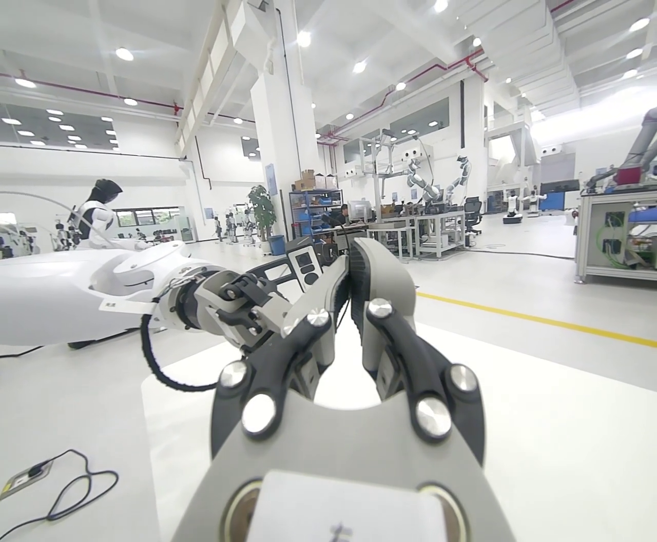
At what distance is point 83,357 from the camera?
204.2 cm

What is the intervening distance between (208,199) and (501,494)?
27.176 ft

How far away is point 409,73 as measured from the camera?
5.930 m

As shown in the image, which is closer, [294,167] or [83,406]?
[83,406]

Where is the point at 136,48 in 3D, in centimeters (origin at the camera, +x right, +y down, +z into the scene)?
(-423.4, -409.5, 455.0)

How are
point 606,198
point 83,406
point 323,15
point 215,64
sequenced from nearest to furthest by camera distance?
point 83,406, point 606,198, point 323,15, point 215,64

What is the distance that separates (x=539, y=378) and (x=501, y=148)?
7382mm

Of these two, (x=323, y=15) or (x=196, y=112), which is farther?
(x=196, y=112)

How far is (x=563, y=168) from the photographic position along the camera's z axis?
233.63 inches

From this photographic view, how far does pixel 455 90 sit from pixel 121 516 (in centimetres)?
843.5

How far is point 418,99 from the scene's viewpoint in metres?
6.689

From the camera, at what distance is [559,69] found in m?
5.115

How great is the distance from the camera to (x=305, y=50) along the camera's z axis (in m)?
4.750

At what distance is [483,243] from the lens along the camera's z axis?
4655 mm

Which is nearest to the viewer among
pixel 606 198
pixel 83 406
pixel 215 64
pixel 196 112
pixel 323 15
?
pixel 83 406

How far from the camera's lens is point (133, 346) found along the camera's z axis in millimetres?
2171

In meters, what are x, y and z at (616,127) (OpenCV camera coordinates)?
(6.233, -2.926, 5.287)

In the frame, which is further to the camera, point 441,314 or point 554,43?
point 554,43

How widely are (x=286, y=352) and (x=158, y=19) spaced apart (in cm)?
672.4

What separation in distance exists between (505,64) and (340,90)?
3756 mm

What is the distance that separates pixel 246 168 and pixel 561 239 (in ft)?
27.021

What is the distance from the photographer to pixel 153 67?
504.8 cm

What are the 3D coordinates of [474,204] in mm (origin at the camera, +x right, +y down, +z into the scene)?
(2609, -1016, 4726)
